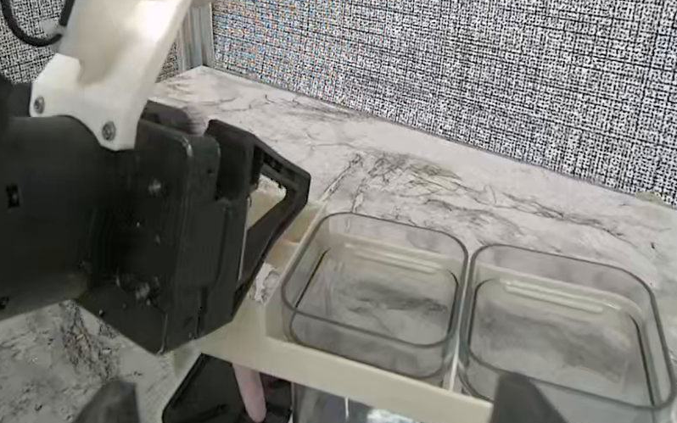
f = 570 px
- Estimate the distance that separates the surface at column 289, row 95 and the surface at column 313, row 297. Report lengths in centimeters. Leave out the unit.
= 53.6
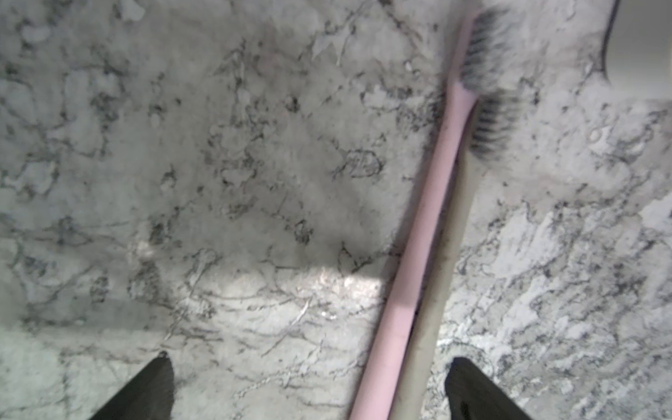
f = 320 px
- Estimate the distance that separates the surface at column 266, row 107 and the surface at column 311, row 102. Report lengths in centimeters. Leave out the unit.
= 1.2
